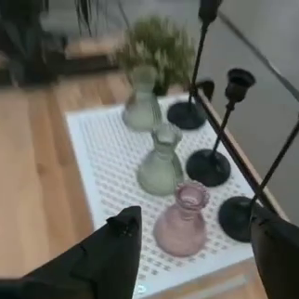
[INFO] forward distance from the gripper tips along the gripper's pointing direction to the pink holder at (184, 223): 220 mm
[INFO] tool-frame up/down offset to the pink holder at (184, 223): down: 132 mm
